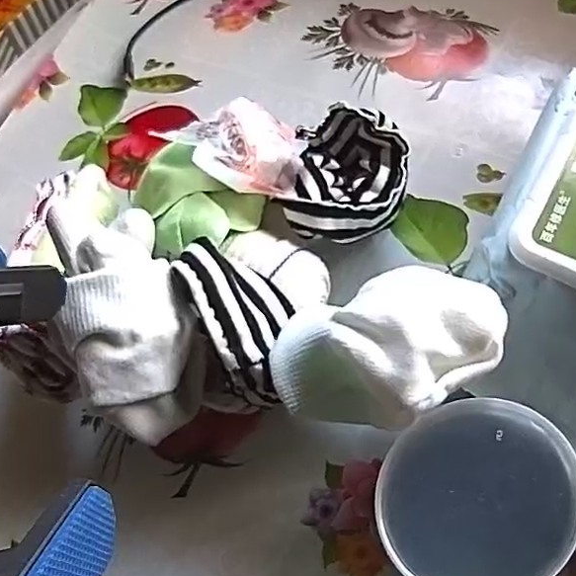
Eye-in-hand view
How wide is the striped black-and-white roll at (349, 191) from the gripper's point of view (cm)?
5.1 cm

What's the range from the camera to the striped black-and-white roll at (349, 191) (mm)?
Somewhere near 281 mm.

